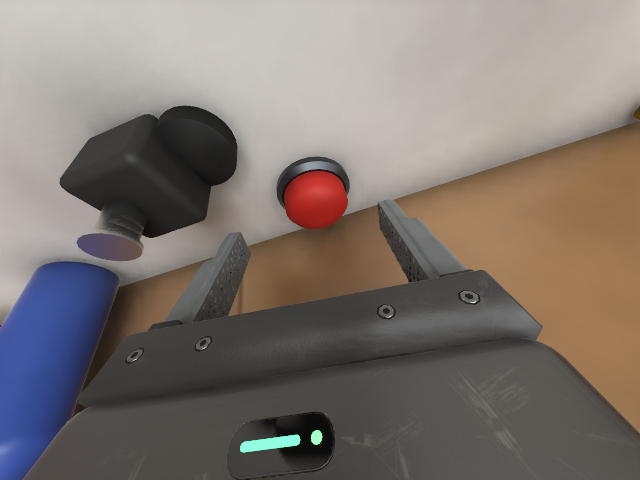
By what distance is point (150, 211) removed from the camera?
0.134 m

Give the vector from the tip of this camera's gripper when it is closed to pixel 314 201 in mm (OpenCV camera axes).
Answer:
(2, -22, 16)

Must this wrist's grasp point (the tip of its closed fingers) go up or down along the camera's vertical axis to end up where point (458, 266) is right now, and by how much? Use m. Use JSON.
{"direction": "down", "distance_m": 0.017}

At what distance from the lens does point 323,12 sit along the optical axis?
0.358 ft

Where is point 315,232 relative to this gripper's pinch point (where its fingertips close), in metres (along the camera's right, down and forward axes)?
(0.001, -0.001, 0.084)

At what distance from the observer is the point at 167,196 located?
5.00 inches

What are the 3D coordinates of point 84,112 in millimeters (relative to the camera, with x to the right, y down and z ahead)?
(-132, -71, 126)

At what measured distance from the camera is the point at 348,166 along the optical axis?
187 millimetres

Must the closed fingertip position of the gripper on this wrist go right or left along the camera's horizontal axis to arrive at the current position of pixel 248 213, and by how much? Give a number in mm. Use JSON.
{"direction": "left", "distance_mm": 61}

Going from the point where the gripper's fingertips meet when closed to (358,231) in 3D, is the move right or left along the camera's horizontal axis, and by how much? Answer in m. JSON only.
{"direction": "right", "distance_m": 0.044}

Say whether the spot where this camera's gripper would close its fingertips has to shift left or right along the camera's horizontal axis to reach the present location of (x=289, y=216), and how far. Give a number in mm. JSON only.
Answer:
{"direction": "left", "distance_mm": 19}

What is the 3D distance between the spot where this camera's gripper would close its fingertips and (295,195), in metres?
0.033

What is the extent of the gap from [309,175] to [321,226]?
0.045 meters

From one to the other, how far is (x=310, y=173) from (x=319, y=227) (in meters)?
0.047

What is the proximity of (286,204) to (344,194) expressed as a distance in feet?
0.152

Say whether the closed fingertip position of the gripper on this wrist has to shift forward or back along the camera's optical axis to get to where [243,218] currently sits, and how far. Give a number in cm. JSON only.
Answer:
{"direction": "forward", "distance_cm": 6.4}

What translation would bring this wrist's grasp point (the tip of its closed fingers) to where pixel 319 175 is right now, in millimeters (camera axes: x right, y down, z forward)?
(6, -42, 18)

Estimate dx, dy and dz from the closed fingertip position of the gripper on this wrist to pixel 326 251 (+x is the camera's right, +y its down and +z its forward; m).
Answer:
(0.013, 0.018, 0.069)

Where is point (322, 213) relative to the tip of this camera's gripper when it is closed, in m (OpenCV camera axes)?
(0.008, -0.014, 0.025)

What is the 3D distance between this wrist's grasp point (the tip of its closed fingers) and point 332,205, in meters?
0.034
